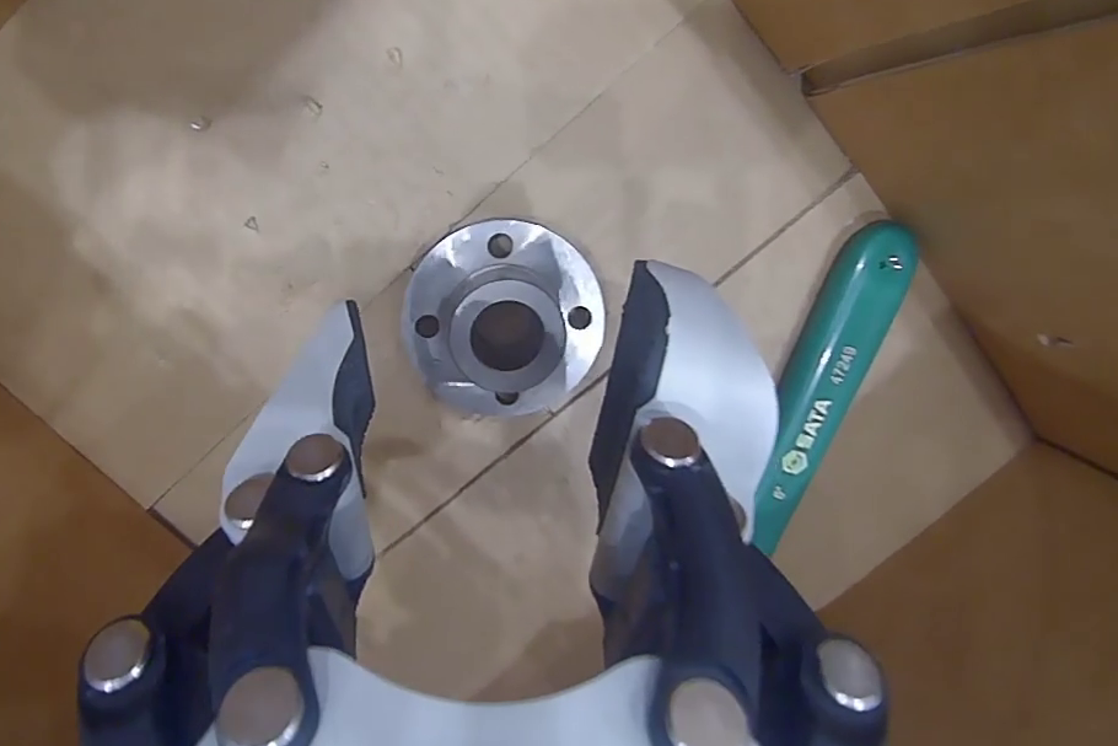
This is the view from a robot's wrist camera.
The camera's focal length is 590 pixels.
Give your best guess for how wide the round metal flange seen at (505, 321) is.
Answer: Around 5.5 centimetres across.
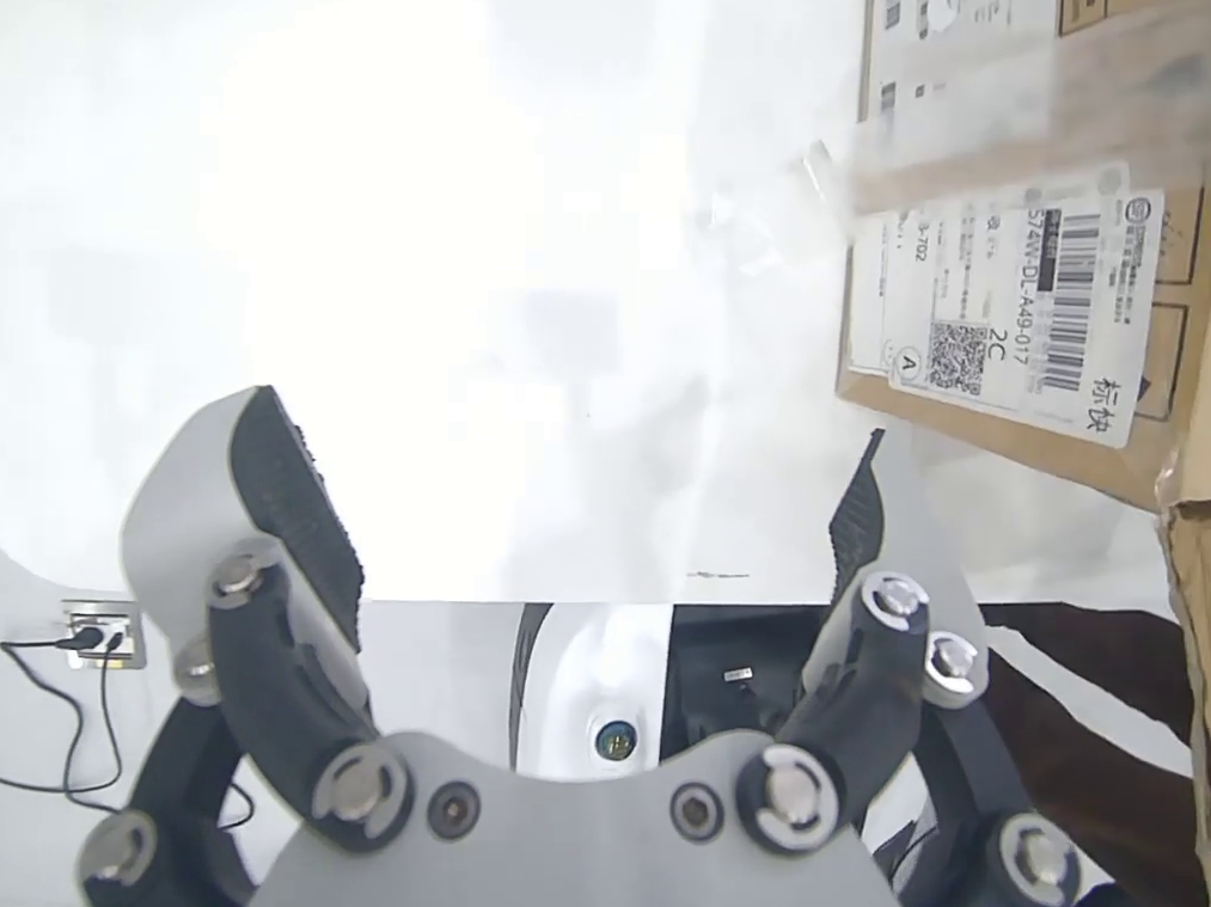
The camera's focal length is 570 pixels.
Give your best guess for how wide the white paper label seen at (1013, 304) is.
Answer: Around 8.2 centimetres across.
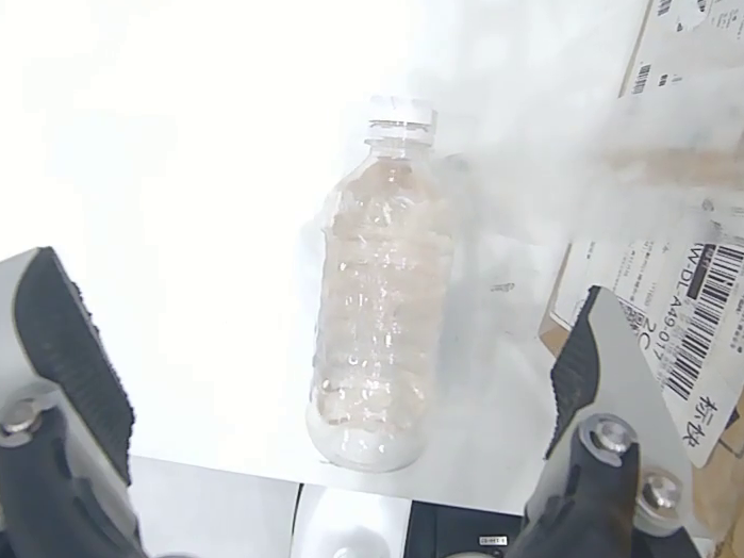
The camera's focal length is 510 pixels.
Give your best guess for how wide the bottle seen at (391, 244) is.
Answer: Around 6.0 centimetres across.
